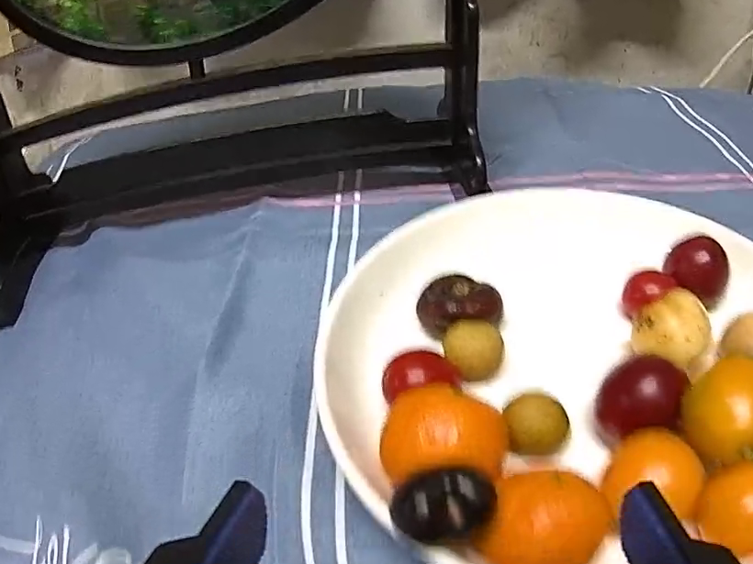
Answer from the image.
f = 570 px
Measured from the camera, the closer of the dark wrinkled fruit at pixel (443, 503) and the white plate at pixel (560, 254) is the dark wrinkled fruit.
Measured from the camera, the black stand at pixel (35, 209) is 335mm away.
